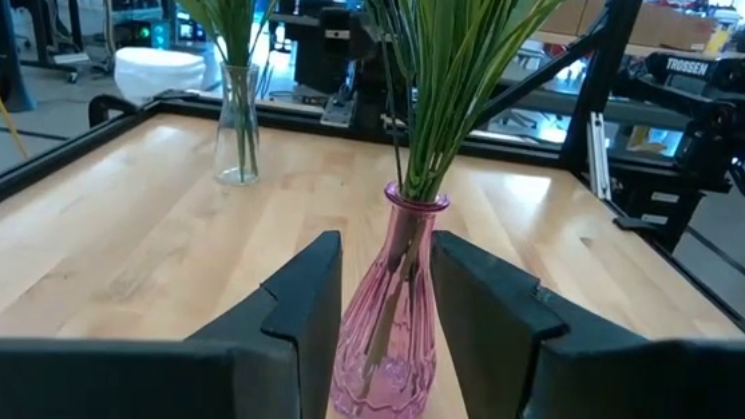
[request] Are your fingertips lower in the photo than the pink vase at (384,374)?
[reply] No.
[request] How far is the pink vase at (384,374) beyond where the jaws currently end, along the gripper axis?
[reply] Roughly 10.3 centimeters.
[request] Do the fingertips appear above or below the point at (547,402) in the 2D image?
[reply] Above.
